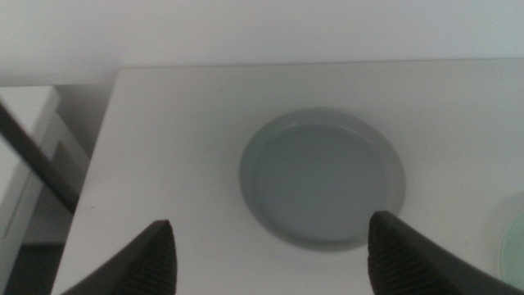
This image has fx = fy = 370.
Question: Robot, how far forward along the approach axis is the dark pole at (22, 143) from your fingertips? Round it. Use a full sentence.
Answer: Along where the gripper points, the separation between its tips and the dark pole at (22, 143) is 9in.

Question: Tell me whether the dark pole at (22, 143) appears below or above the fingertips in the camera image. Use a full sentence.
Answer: The dark pole at (22, 143) appears above the fingertips in the camera image.

